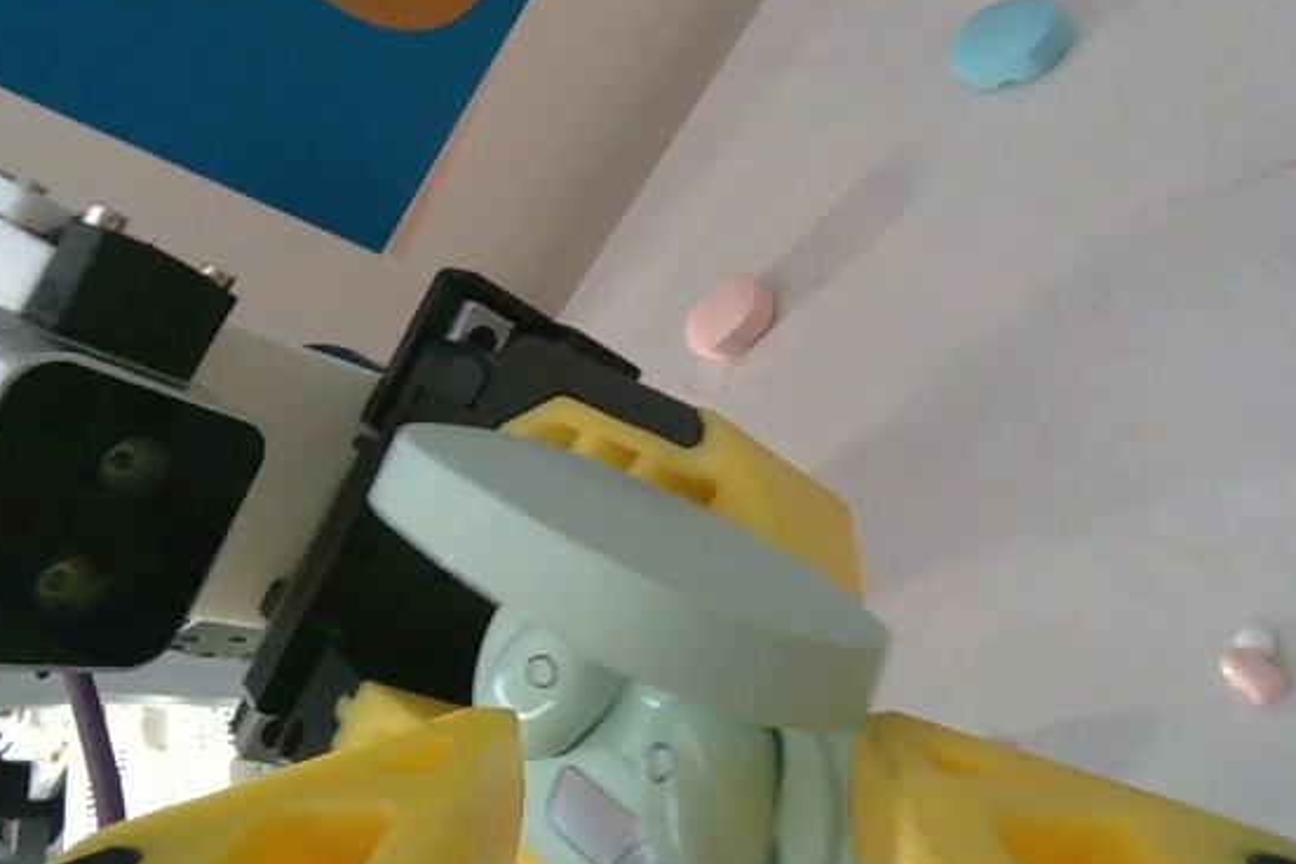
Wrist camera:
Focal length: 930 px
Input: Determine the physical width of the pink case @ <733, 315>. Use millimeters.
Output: In reality, the pink case @ <733, 315> is 59 mm wide.
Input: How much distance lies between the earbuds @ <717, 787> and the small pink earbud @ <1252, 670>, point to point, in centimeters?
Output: Straight-line distance, the earbuds @ <717, 787> to the small pink earbud @ <1252, 670>: 32.2 cm.
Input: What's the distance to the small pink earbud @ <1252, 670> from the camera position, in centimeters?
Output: Relative to the camera, the small pink earbud @ <1252, 670> sits at a depth of 33.5 cm.
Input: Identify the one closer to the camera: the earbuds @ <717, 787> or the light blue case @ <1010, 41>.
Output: Out of the earbuds @ <717, 787> and the light blue case @ <1010, 41>, closest to the camera is the earbuds.
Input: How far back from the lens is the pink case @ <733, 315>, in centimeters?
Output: Along the camera's viewing axis, the pink case @ <733, 315> is 56.3 cm out.
